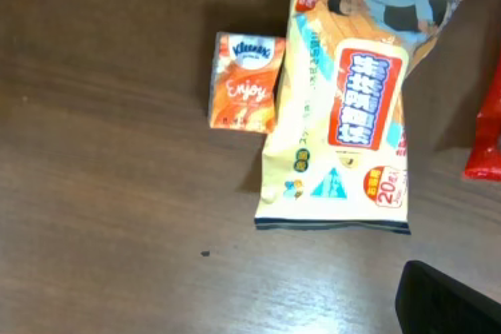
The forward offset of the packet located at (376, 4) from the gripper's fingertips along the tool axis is 0.27 metres.
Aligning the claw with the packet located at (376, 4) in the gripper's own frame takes 0.14 metres to the right and 0.02 metres up.
